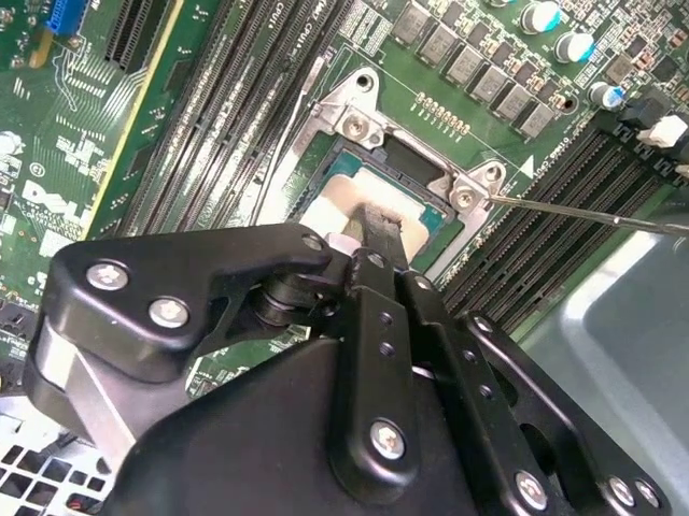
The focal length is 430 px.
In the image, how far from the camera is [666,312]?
144mm

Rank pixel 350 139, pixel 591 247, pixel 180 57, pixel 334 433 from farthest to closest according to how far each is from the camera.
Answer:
pixel 591 247
pixel 350 139
pixel 180 57
pixel 334 433

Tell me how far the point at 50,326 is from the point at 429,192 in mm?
122

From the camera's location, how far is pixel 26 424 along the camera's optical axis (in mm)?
231

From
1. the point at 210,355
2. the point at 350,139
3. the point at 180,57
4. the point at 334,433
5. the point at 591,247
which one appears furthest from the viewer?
the point at 210,355

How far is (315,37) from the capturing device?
133 millimetres

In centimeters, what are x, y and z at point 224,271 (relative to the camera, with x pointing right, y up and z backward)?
(-2.4, -0.3, -8.5)

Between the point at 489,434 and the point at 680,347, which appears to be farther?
the point at 680,347

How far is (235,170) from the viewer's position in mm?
152

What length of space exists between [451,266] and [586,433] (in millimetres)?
86

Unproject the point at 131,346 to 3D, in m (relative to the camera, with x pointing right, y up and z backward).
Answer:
(-0.031, -0.013, -0.062)

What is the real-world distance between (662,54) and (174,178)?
0.169 m

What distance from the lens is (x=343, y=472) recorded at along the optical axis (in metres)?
0.058

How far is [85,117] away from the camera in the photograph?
0.472 ft

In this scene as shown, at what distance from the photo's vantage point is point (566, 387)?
0.160m

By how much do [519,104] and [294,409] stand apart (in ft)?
0.393

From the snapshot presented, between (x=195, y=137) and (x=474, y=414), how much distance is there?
123 mm

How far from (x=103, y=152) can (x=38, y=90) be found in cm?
2.6

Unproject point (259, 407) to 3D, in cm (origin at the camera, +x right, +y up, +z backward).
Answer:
(-1.2, -2.3, -6.4)

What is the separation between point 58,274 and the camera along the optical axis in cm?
6.4

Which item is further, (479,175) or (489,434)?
(479,175)

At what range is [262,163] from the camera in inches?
5.94

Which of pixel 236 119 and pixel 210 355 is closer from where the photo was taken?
pixel 236 119
